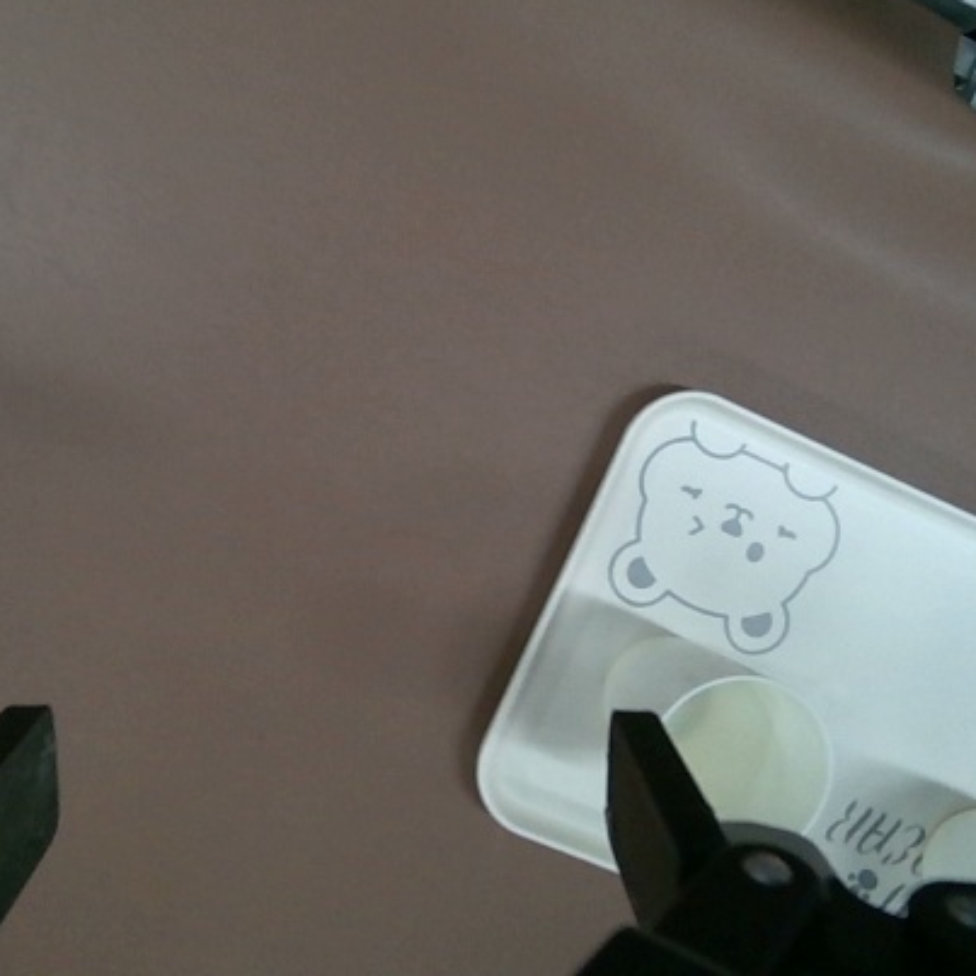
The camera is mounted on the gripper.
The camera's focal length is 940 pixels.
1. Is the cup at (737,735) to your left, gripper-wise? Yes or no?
No.
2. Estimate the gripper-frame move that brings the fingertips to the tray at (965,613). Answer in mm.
Right: 287 mm, down: 64 mm, forward: 282 mm.
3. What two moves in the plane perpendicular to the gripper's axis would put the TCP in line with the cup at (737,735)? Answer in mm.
Right: 162 mm, down: 104 mm.
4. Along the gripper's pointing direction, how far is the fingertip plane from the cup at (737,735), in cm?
23.7 cm.
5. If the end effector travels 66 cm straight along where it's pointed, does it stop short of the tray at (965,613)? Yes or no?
No.
